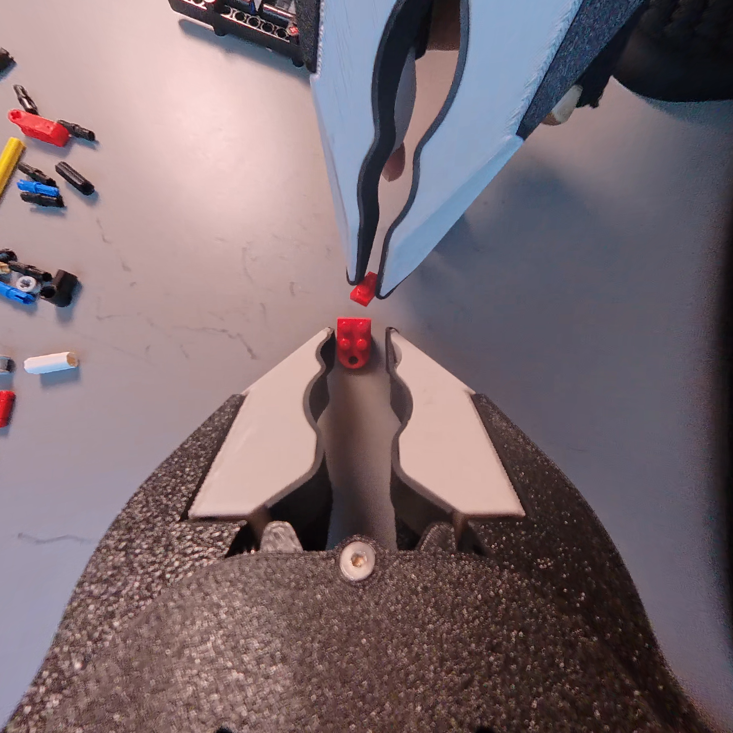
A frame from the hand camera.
- 3D distance between the point at (288, 452) and the point at (257, 584) (centimetres): 3
- farther from camera (the point at (288, 452) vs the point at (257, 584)): point at (288, 452)
- the point at (229, 69) distance to camera (centimetres): 18
- the point at (711, 253) distance from viewpoint (centimetres): 19
- lens-to-point at (531, 598) distance (centimetres): 5
- distance camera to the point at (401, 30) (centimetres): 8
- the point at (500, 151) depth from viewpoint (centimetres): 8
